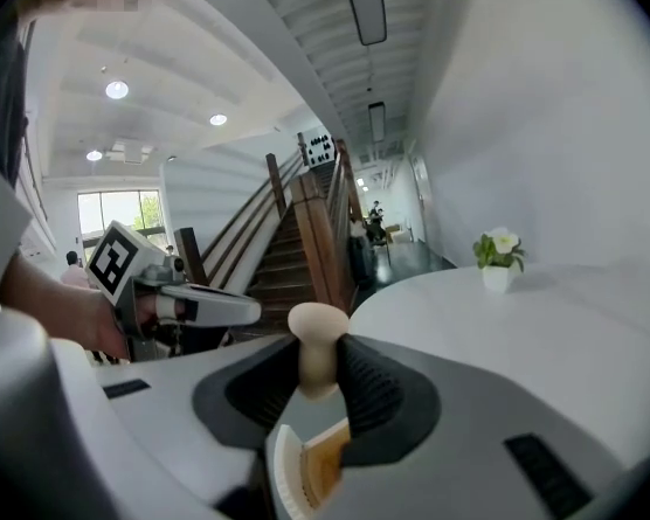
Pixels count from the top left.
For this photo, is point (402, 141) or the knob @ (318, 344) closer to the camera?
The knob @ (318, 344).
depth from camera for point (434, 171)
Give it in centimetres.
Roughly 217.9 cm.
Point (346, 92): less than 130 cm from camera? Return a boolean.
False
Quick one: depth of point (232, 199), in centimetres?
Roughly 220.2 cm.
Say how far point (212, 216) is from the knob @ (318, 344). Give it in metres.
Roughly 2.297 m.
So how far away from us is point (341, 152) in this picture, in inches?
Roughly 105.2 in.
